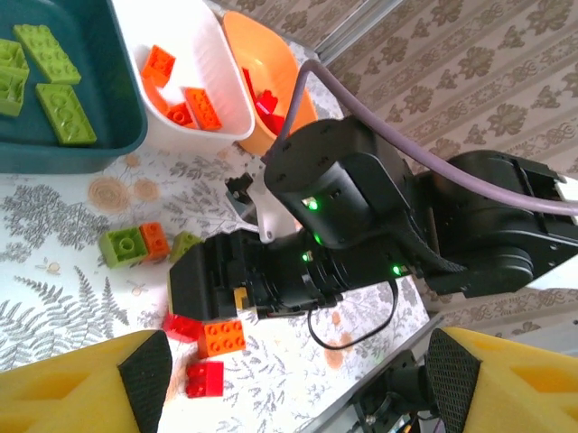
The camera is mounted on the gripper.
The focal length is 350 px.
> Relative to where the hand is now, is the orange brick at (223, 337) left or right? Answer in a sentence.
To center on the orange brick at (223, 337), the arm must translate left.
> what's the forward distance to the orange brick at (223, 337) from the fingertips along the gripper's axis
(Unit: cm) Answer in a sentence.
The approach depth from the fingertips to the orange brick at (223, 337) is about 20.3 cm.
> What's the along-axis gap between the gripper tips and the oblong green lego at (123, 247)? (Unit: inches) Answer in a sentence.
The axial distance from the jaws to the oblong green lego at (123, 247) is 8.4 in.
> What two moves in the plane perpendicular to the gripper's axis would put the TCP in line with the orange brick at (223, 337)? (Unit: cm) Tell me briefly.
Shift 7.4 cm to the left and 20.0 cm down.
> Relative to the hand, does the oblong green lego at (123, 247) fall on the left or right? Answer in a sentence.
Compared with the jaws, the oblong green lego at (123, 247) is off to the left.
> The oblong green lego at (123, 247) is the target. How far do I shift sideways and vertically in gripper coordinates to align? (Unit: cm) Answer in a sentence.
It's 16.1 cm to the left and 9.7 cm down in the gripper's frame.
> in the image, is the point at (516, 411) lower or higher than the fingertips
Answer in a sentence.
In the image, the point at (516, 411) appears lower than the fingertips.
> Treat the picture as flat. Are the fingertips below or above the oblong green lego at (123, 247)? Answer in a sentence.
The fingertips appear below the oblong green lego at (123, 247) in the picture.
